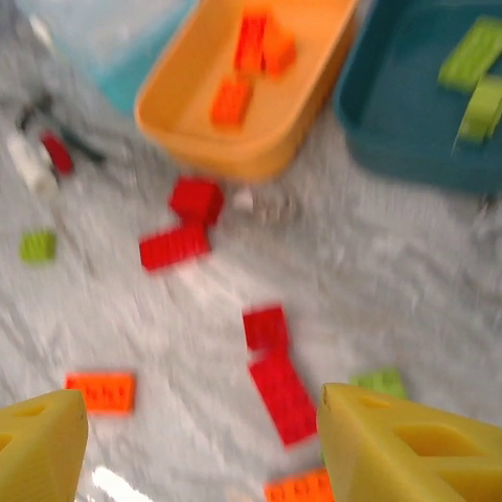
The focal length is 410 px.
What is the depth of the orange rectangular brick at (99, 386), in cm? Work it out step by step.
True size: about 3.2 cm
Endpoints: (99, 372), (99, 412)
Apparent size = 412 - 372 = 40 px
Depth = focal length * true size / apparent size = 410 * 3.2 / 40 = 32.8 cm
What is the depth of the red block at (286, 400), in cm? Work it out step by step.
True size: about 6.0 cm
Endpoints: (266, 357), (305, 438)
Apparent size = sqrt((305 - 266)^2 + (438 - 357)^2) = 90 px
Depth = focal length * true size / apparent size = 410 * 6.0 / 90 = 27.3 cm
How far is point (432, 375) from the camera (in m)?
0.281
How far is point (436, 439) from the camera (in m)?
0.070
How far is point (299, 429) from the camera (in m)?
0.278
